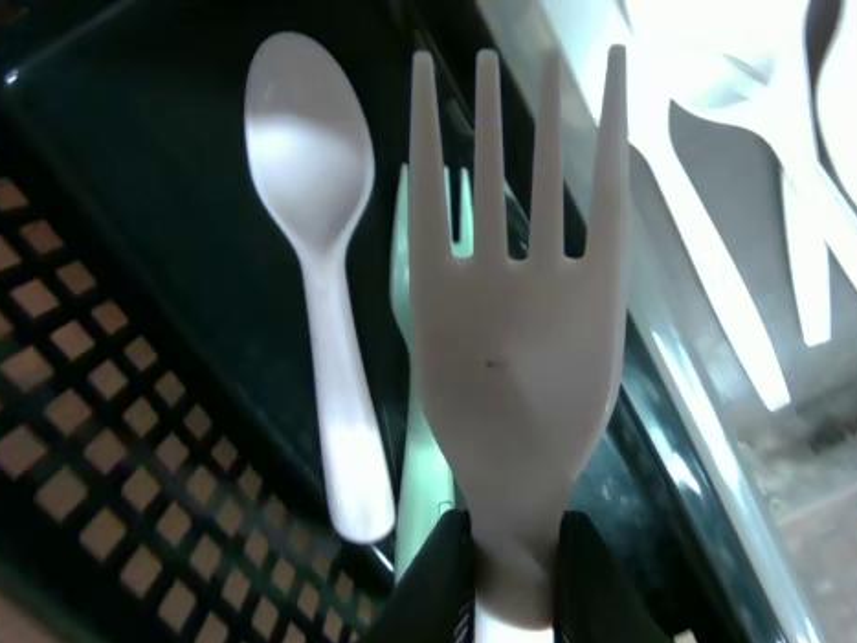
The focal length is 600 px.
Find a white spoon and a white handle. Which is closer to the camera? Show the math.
White spoon: at (742, 85), depth ≈ 16.3 cm
White handle: at (362, 513), depth ≈ 20.1 cm
Depths: 16.3 < 20.1
Closer: white spoon
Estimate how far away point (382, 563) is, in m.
0.213
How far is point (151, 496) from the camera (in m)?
0.144
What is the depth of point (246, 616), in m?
0.156
